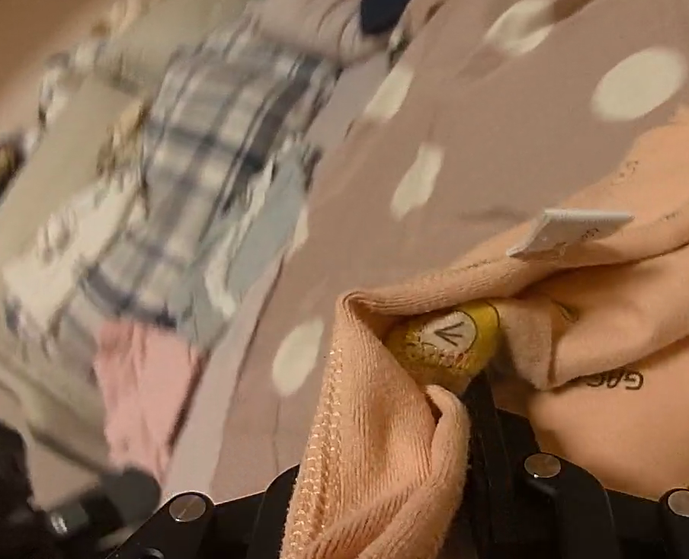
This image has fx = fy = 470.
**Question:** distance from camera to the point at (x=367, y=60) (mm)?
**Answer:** 751 millimeters

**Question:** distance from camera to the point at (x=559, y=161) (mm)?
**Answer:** 252 millimeters

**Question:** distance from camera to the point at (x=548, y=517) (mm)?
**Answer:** 65 millimeters

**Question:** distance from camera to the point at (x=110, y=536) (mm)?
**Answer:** 124 millimeters

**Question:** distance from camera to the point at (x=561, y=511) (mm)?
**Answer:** 62 millimeters

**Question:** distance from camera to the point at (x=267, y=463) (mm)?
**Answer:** 324 millimeters

